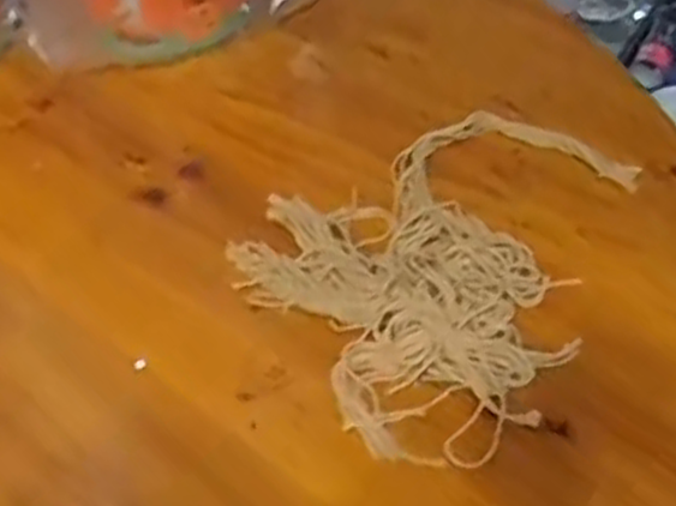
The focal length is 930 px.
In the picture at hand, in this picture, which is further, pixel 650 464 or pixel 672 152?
pixel 672 152

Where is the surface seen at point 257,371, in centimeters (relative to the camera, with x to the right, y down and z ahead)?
(-4.3, 6.4, 50.7)

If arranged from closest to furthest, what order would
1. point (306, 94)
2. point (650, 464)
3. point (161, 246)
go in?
point (650, 464)
point (161, 246)
point (306, 94)

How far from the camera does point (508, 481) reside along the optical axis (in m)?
0.44

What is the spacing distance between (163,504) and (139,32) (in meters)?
0.39

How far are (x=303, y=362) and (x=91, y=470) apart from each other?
11.8 centimetres

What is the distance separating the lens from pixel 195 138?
66.0 cm

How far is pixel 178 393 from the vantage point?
0.50 m

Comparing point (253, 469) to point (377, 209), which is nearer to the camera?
point (253, 469)

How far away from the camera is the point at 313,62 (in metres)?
0.71

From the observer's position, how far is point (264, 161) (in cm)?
63.3

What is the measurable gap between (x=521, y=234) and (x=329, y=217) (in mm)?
118

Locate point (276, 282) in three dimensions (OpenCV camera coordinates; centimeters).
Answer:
(-3.4, 1.7, 54.3)

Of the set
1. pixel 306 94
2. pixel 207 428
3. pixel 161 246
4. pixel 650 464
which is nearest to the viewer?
pixel 650 464

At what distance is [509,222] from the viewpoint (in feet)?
1.89

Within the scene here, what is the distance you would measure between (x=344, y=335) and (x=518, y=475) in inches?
4.93

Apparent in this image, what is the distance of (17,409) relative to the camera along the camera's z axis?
0.51 metres

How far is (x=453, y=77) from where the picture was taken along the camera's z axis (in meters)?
0.68

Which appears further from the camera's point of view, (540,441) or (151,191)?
(151,191)

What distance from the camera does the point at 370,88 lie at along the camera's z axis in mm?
683

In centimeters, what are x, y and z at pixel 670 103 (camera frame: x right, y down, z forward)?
(34.4, -15.5, 94.4)

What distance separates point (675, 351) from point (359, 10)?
0.39 m

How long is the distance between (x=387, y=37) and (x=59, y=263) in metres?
0.30
